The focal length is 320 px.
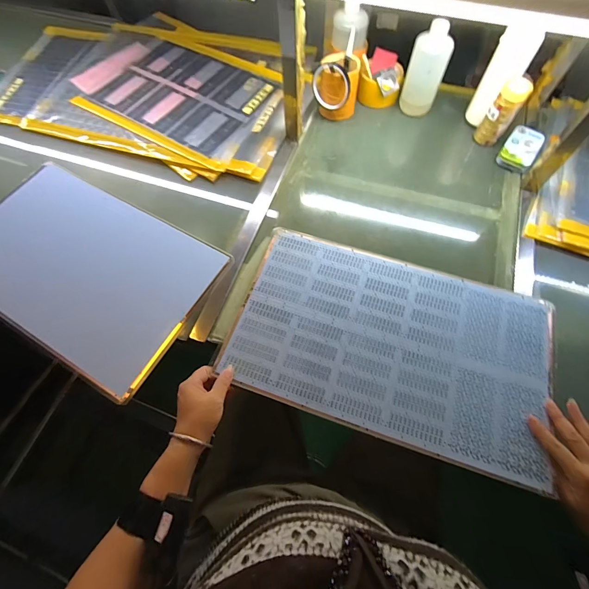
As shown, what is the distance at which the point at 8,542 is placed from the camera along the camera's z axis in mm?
860

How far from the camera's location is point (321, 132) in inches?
28.69

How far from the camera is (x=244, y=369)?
1.637ft

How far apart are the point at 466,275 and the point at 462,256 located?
4.3cm

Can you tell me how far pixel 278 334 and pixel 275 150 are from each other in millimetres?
414

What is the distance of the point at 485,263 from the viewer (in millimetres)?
589

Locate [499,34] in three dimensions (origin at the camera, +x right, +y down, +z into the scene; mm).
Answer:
(391, -496, 606)

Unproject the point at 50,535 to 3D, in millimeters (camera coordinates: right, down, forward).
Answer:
(-731, 720, 952)

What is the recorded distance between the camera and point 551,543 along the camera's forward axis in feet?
1.422

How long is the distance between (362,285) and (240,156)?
1.272 feet

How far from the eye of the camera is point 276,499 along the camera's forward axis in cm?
44.3

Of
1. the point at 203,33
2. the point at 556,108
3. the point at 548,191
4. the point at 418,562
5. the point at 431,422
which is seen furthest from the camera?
the point at 203,33

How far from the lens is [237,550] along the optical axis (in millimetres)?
257

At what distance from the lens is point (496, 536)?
464 millimetres

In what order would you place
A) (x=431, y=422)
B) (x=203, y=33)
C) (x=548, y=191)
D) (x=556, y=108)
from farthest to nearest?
1. (x=203, y=33)
2. (x=556, y=108)
3. (x=548, y=191)
4. (x=431, y=422)

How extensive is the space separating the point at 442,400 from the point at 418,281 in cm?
20.4

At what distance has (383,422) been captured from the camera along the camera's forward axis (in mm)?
471

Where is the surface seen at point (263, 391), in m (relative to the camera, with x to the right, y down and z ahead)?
(-0.047, 0.149, 0.489)

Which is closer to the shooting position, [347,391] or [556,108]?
[347,391]

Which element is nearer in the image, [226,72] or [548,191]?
[548,191]

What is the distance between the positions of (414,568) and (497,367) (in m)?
0.357

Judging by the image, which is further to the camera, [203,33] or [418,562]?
[203,33]

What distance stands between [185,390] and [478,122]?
80.3cm
